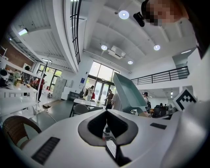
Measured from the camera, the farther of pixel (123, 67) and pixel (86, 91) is pixel (123, 67).
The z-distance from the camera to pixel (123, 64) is 5.73 m.
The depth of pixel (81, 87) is 4.03 m.
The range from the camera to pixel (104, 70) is 5.38 m.
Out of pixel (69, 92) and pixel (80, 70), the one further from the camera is pixel (80, 70).
